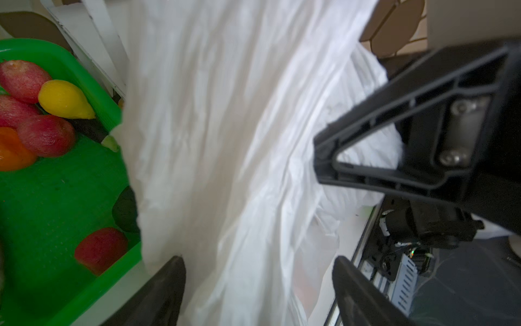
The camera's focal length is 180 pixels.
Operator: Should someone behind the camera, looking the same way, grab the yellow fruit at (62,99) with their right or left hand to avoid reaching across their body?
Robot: left
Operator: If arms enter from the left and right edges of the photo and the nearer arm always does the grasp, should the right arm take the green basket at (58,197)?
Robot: no
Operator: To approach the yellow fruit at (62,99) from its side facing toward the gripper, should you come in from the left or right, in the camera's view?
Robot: right
